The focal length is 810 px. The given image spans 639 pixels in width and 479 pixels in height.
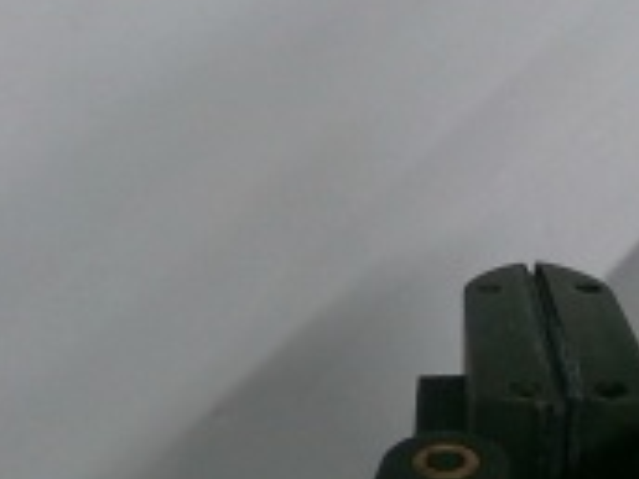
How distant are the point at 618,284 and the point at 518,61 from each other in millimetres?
47

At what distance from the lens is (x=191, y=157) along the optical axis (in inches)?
6.08

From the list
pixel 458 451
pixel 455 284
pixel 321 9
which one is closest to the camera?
pixel 458 451

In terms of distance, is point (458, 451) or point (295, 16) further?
point (295, 16)

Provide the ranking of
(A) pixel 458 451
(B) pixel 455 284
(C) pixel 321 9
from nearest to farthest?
(A) pixel 458 451 → (B) pixel 455 284 → (C) pixel 321 9

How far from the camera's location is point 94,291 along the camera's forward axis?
0.149 meters

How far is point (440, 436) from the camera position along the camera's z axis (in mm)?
76

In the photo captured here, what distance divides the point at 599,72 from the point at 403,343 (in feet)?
0.212

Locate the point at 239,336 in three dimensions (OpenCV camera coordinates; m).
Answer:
(-0.013, 0.017, 0.143)

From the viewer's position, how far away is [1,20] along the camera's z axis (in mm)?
168

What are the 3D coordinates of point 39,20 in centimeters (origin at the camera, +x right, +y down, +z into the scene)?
(-5.2, -4.1, 16.7)

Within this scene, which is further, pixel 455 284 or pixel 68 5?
pixel 68 5

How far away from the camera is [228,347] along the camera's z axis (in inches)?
5.62

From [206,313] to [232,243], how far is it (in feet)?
0.044

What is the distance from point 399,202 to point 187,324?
0.043 m

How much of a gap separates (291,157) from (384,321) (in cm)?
3.5

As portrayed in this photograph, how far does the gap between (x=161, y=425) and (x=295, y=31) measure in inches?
3.03

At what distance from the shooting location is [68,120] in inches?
6.28

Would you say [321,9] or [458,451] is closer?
[458,451]

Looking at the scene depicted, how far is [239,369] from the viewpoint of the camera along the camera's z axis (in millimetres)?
141

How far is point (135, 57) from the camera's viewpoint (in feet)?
0.532

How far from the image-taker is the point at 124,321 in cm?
14.6

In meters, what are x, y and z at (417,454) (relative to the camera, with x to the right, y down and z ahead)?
(0.009, 0.020, 0.073)
